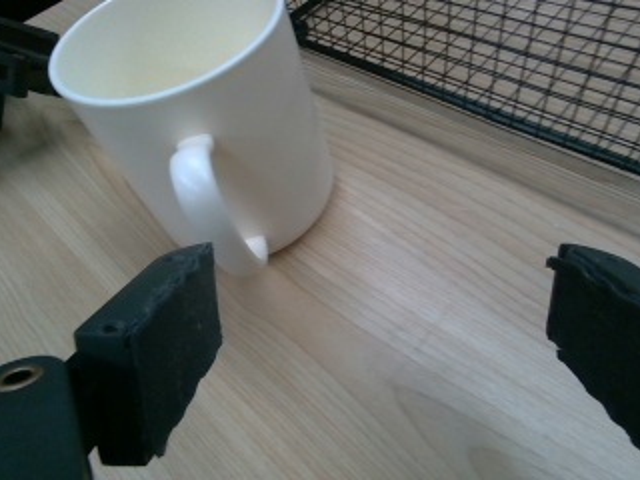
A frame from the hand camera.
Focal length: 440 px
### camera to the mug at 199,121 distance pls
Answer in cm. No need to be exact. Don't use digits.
Thirteen centimetres.

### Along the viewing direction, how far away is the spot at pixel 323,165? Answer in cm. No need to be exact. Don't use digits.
Nineteen centimetres.

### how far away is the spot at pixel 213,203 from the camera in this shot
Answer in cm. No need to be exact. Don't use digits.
Twelve centimetres.

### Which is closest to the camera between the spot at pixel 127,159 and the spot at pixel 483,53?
The spot at pixel 127,159.

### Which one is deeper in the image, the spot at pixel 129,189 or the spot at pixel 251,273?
The spot at pixel 129,189.

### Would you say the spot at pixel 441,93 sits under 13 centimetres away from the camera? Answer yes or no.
No.

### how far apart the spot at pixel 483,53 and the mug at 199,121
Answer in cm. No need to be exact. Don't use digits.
Nineteen centimetres.

